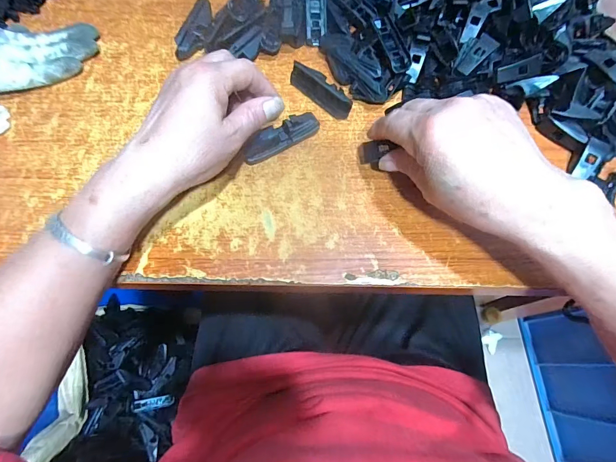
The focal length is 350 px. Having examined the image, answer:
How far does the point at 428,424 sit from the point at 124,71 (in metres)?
0.440

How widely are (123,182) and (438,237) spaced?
238 mm

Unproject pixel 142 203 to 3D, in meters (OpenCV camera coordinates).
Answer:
(-0.107, -0.018, 0.223)

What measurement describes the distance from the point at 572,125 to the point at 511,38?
9.8 cm

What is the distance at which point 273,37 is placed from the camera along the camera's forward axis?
34.8cm

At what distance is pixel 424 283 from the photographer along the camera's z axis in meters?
0.272

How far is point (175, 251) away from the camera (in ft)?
0.918

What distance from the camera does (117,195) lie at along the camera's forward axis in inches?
8.59

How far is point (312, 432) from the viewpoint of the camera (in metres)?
0.260

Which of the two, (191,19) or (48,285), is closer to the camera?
(48,285)

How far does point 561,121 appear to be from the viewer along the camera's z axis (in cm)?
30.9

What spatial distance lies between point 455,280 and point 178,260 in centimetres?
22.2

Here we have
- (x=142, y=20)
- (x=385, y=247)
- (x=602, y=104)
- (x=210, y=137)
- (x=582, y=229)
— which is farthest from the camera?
(x=142, y=20)

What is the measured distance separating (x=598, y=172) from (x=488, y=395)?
26.6cm

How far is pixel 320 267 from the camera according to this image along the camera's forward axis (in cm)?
27.6

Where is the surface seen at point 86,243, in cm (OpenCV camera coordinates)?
(-13.7, 0.8, 21.4)

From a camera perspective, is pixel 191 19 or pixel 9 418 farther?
pixel 191 19

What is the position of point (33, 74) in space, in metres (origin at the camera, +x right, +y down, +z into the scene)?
(-0.259, -0.148, 0.326)

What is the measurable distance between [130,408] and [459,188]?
72.0 centimetres

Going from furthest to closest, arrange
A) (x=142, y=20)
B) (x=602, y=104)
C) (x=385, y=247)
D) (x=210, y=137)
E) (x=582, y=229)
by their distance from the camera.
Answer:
(x=142, y=20) > (x=602, y=104) > (x=385, y=247) > (x=210, y=137) > (x=582, y=229)

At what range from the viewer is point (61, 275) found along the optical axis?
21.0 centimetres

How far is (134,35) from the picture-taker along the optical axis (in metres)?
0.368
